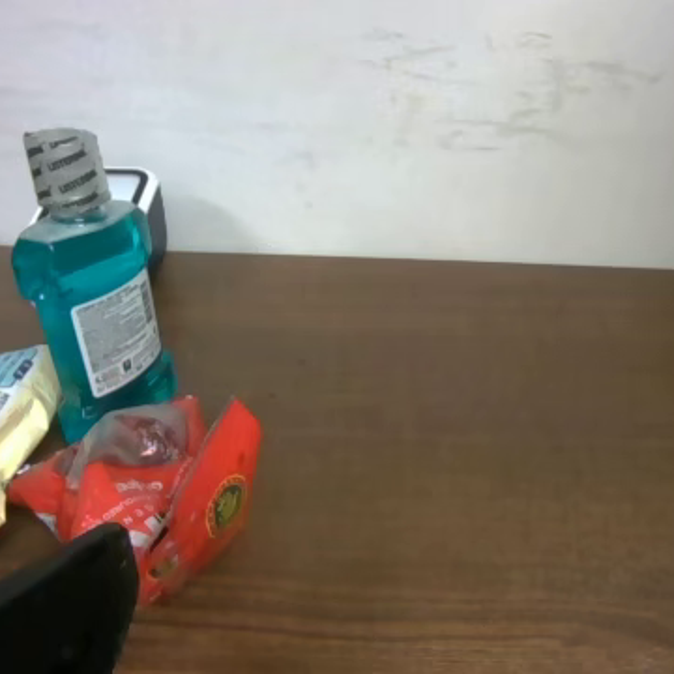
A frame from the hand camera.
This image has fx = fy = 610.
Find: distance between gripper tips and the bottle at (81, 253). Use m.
0.278

